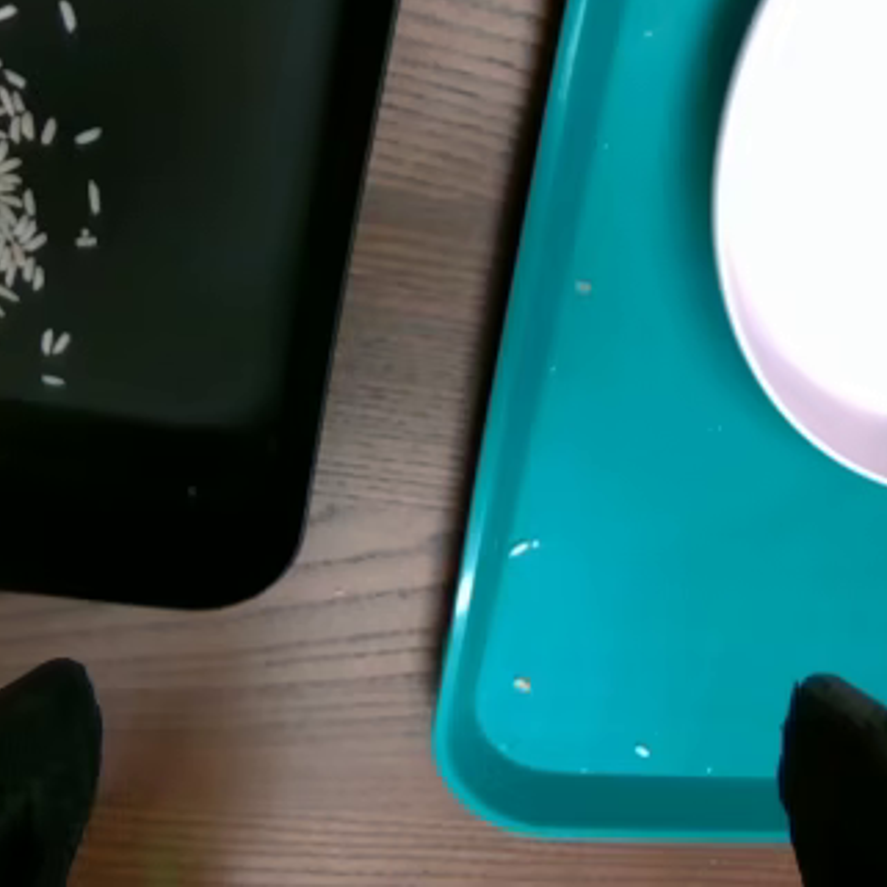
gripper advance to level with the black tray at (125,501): 0.132 m.
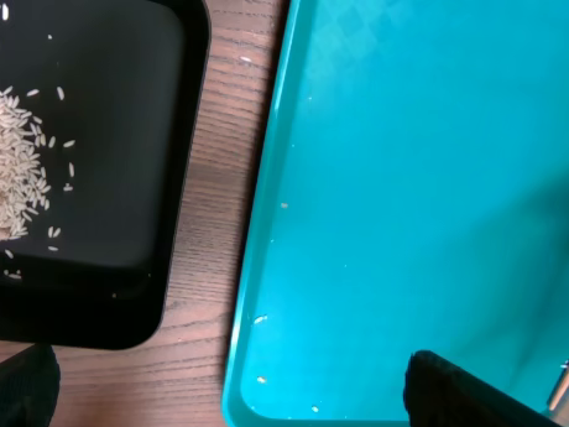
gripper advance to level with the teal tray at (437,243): 0.160 m.
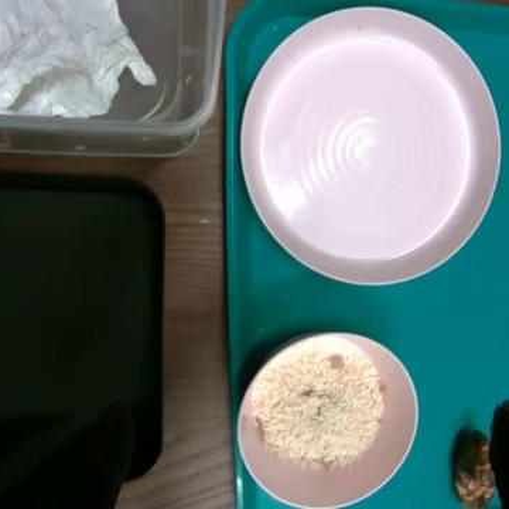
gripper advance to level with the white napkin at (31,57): 0.206 m.
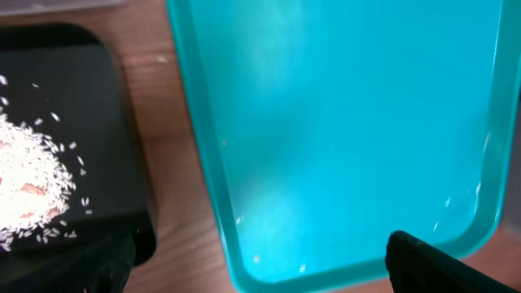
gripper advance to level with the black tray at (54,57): 0.135 m.
